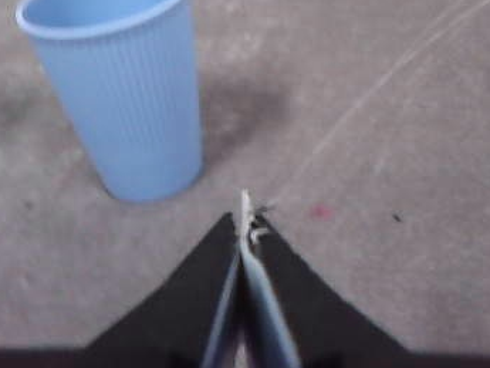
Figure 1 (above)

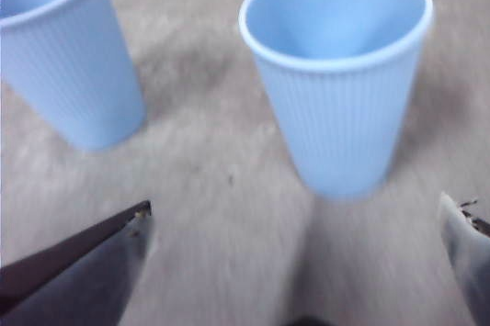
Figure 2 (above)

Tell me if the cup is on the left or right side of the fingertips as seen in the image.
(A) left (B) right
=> B
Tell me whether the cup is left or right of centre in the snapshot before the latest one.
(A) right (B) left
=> B
